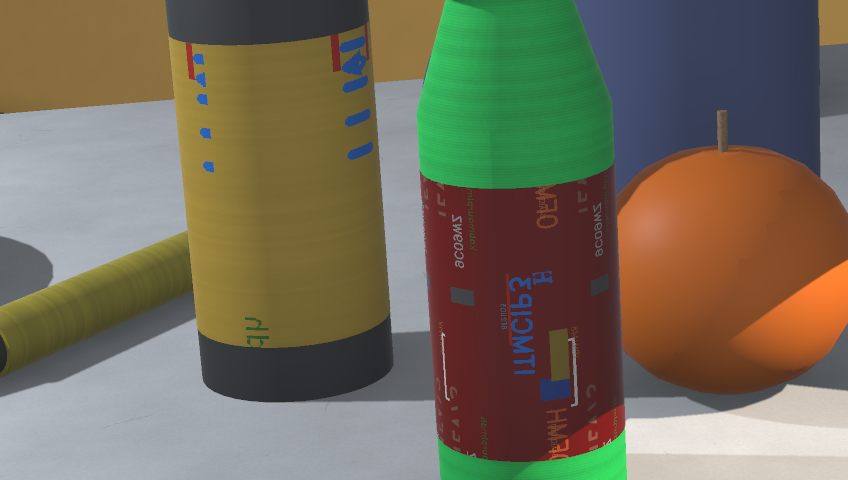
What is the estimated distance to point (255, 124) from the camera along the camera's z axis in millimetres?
519

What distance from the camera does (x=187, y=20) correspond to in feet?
1.704

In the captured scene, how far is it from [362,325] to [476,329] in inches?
3.96

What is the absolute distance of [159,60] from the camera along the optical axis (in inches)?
147.74

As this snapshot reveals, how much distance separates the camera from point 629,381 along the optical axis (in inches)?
21.17

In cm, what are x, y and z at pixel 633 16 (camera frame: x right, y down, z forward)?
(5.7, -6.1, 56.7)

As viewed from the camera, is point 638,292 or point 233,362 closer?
point 638,292

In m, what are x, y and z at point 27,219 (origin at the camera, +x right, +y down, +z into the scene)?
(-0.140, -0.007, 0.734)

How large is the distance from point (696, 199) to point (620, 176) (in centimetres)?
8.4

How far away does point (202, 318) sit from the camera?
0.547 meters

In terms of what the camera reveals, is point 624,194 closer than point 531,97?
No

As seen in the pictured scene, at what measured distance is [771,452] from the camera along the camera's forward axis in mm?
486

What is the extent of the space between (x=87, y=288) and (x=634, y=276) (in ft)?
0.563

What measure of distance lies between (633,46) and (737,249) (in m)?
0.097

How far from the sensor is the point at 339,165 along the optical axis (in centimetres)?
52.8

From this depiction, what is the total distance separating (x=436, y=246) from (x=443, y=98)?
1.30 inches

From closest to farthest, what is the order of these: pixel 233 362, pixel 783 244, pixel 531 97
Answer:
pixel 531 97 → pixel 783 244 → pixel 233 362

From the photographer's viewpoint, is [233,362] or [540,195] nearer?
[540,195]

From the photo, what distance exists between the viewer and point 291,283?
530 millimetres

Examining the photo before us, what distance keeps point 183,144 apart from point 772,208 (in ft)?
0.496

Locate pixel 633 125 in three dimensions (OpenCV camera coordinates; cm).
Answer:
(5.8, -3.2, 57.6)

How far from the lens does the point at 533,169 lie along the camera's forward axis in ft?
1.420

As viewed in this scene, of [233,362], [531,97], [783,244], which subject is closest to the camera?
[531,97]
